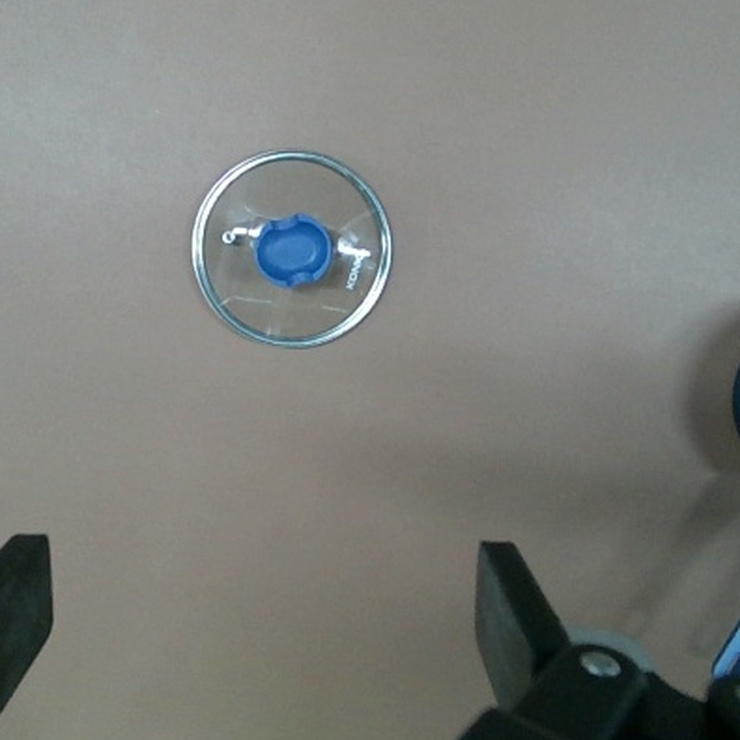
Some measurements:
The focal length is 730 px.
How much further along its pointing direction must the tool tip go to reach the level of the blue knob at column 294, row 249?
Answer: 43.0 centimeters
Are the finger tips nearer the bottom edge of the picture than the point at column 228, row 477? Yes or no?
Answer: yes
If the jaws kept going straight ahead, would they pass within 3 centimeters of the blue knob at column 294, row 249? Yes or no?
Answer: no
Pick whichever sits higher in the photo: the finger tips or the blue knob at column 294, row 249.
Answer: the blue knob at column 294, row 249
